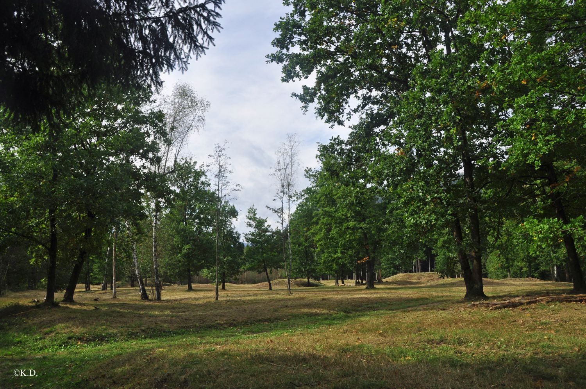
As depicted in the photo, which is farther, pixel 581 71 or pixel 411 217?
pixel 411 217

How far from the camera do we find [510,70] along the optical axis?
11742mm

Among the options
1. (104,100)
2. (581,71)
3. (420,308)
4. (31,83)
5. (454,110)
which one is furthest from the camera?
(104,100)

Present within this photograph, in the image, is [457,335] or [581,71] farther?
[581,71]

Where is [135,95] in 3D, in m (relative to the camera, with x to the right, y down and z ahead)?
(-10.66, -6.72, 22.42)

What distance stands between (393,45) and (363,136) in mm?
4820

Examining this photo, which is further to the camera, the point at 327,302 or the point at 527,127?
the point at 327,302

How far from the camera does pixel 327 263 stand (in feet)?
135

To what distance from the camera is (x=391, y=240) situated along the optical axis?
1902cm

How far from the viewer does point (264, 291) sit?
40812 mm

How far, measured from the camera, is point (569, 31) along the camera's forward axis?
12164mm

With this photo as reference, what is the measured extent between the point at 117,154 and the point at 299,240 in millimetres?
33376

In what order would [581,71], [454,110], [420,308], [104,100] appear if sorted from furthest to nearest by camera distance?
[104,100], [420,308], [454,110], [581,71]

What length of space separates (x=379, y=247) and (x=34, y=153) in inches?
1236

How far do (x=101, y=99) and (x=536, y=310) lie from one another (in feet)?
78.0

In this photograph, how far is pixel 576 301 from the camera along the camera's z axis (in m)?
13.1

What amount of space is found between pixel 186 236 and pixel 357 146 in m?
31.3

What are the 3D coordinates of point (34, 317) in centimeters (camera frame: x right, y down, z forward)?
(-1114, 532, 1431)

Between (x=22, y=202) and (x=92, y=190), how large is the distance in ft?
9.67

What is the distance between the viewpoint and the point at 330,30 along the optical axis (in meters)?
16.5

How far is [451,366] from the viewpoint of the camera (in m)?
6.27

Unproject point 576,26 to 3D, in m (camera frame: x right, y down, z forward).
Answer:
(8.95, -5.30, 10.45)

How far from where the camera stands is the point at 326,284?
62469 mm
